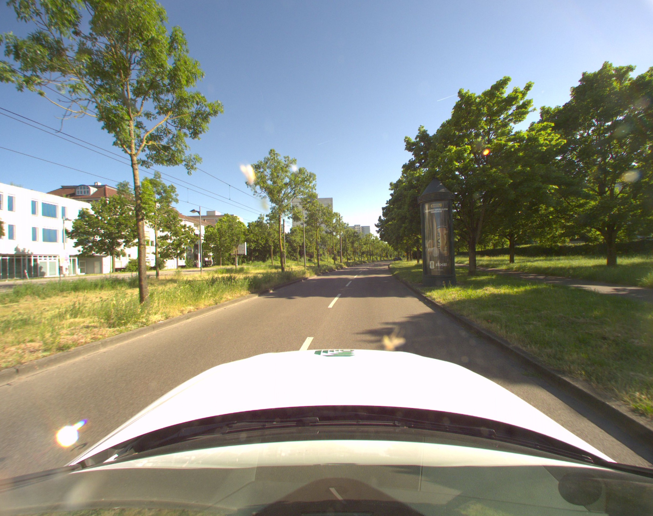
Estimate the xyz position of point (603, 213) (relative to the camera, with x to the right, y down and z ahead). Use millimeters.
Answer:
(15381, -2381, 13770)

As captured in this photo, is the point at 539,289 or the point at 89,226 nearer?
the point at 539,289

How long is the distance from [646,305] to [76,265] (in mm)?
54211

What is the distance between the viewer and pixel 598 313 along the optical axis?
4.78 meters

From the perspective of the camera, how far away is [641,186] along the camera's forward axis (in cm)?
1265

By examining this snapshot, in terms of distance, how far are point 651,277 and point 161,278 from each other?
25572 mm

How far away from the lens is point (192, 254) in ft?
223

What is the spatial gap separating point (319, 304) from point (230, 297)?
3.14 metres

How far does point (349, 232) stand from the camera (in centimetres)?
4701

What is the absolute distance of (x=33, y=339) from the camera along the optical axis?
167 inches

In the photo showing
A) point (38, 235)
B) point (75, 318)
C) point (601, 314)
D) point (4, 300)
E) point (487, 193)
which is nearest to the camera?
point (601, 314)

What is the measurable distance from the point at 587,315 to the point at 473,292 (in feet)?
10.8

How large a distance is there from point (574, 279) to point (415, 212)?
8.17 metres

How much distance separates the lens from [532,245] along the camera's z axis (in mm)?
45467

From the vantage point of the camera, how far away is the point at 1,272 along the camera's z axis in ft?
91.8

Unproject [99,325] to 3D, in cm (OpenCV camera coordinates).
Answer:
(-458, 135, 483)

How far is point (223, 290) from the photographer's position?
28.4 feet

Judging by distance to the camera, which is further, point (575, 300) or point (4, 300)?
point (4, 300)

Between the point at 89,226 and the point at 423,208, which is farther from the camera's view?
the point at 89,226

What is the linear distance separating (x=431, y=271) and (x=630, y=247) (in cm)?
3821

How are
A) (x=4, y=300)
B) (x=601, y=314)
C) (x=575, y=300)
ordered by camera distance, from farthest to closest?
(x=4, y=300), (x=575, y=300), (x=601, y=314)

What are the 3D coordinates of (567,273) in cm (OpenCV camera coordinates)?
(1272, 88, 1317)

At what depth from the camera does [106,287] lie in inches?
498
